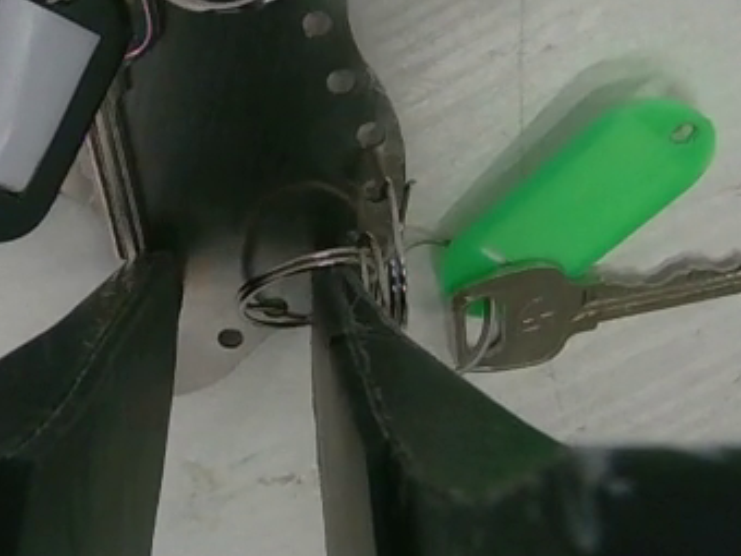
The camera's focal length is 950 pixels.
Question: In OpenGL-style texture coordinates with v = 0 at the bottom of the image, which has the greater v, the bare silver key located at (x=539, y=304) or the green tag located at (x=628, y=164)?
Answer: The green tag.

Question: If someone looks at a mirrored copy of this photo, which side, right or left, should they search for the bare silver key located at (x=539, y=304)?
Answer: Left.

